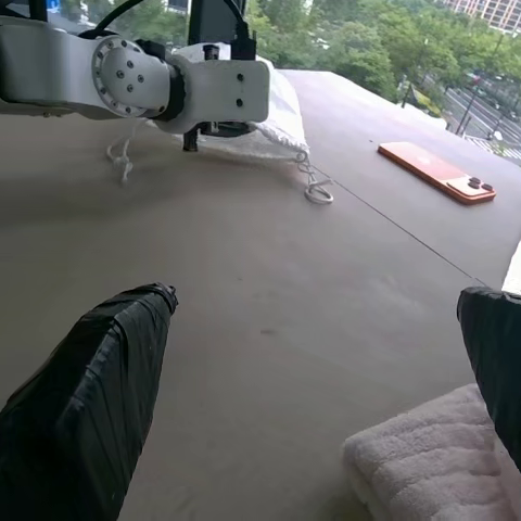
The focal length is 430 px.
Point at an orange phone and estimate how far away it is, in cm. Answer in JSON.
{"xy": [469, 190], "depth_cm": 50.9}
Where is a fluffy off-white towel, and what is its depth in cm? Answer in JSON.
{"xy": [426, 464], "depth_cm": 16.9}
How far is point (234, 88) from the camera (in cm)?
33.8
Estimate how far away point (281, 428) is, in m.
0.203
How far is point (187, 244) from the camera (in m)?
0.313
